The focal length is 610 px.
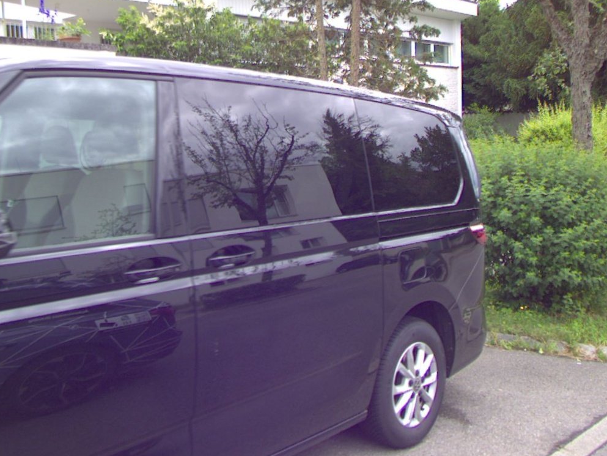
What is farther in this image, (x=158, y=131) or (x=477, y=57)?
(x=477, y=57)

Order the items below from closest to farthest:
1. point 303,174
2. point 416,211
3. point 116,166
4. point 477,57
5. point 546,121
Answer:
1. point 116,166
2. point 303,174
3. point 416,211
4. point 546,121
5. point 477,57

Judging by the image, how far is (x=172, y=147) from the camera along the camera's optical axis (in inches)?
87.0

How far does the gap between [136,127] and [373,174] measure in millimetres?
1310

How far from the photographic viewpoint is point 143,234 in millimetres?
3432

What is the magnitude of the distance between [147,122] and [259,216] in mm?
1103

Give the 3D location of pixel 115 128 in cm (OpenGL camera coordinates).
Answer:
(-65, 33, -201)

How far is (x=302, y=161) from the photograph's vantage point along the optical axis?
3.06m

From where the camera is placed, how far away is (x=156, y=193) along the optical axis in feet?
7.18

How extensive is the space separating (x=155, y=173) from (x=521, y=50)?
21.3 meters

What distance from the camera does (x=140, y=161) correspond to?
2.03 meters

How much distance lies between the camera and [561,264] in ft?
18.7

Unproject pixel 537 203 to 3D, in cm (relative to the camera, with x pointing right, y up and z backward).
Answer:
(206, 23, -573)

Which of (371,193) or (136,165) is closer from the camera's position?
(136,165)

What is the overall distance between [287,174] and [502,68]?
72.4 feet

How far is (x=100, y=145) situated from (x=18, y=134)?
5.01 feet

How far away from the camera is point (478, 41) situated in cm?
2697

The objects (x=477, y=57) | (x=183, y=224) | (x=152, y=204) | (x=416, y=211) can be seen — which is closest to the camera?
(x=152, y=204)

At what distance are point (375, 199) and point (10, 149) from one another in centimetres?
201

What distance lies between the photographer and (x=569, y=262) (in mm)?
5747

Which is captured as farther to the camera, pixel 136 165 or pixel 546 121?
pixel 546 121

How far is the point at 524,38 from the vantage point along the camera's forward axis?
74.3 ft

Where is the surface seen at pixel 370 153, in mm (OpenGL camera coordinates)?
(330, 367, -3123)
